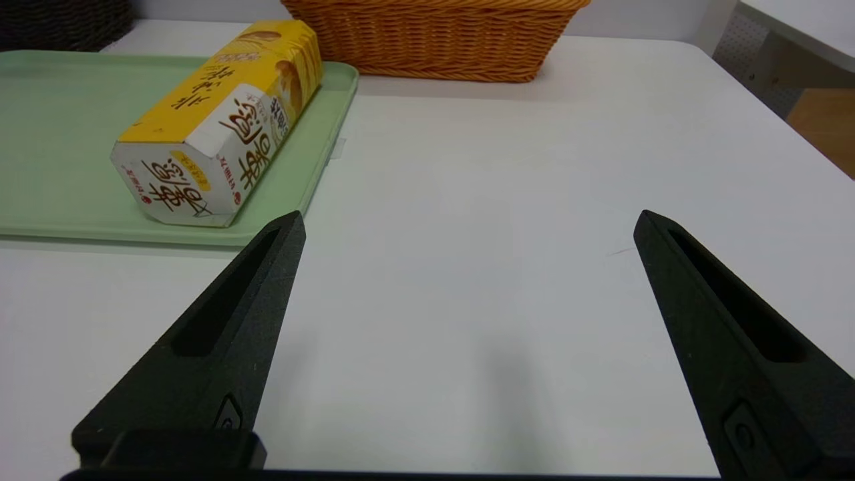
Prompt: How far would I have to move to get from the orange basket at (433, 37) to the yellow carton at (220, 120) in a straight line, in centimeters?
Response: 23.4 centimeters

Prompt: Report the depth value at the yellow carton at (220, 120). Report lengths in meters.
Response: Close to 0.252 meters.

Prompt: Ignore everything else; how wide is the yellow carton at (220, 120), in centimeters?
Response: 7.5 centimeters

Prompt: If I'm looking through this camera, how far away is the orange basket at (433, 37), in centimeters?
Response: I'd estimate 40.7 centimeters.

